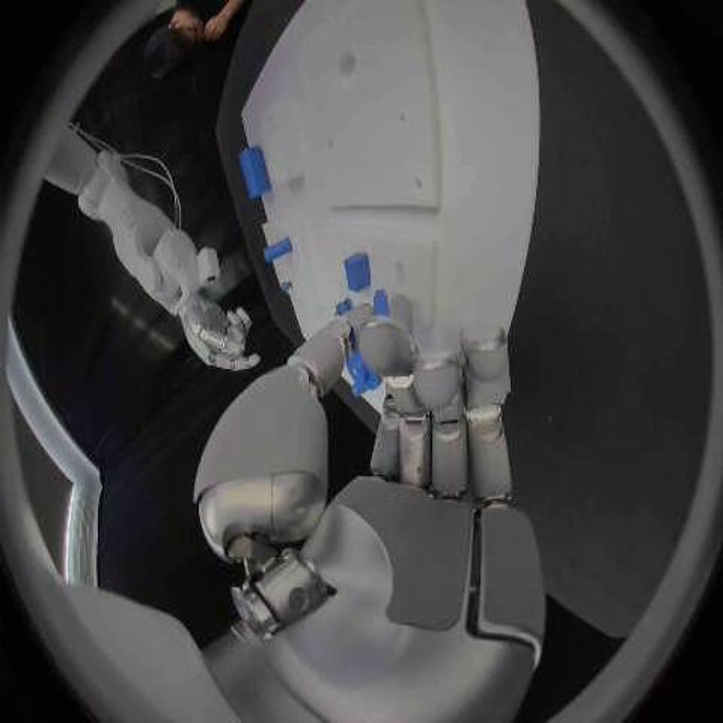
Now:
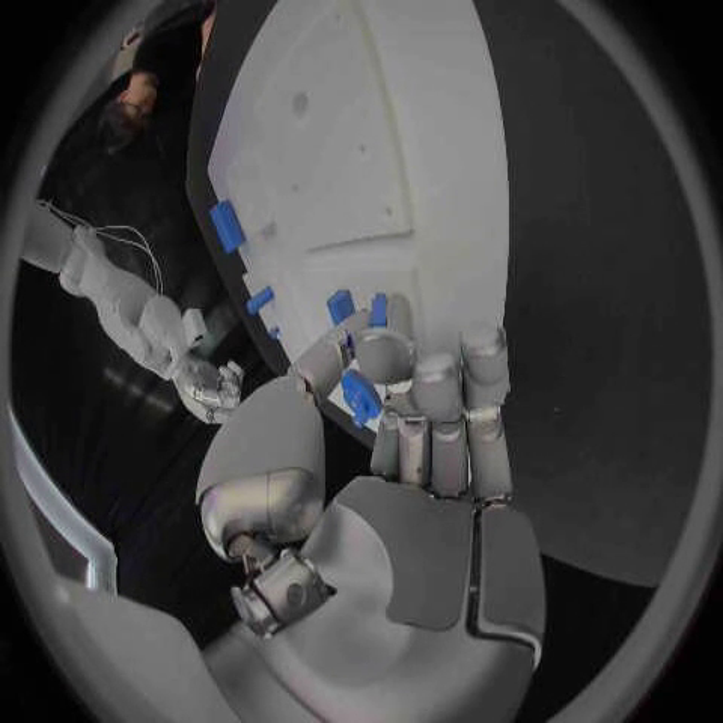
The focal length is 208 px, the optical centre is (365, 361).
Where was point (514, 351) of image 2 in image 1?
[515, 351]
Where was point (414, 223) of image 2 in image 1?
[442, 201]
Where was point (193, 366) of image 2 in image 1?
[202, 306]
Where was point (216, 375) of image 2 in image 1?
[223, 319]
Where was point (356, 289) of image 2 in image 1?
[374, 255]
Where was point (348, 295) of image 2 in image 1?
[366, 259]
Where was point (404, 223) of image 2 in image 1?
[432, 198]
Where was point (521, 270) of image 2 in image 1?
[539, 271]
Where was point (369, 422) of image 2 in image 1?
[368, 394]
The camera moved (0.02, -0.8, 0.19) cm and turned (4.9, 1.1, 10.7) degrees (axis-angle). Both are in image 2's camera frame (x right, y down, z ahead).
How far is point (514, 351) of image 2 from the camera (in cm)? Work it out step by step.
In image 1: (515, 351)
Lens distortion: too large to triangulate
Depth by eye ≈ 10.3 cm
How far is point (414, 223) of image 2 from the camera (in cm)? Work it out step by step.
In image 1: (442, 201)
Lens distortion: too large to triangulate
Depth by eye ≈ 10.2 cm
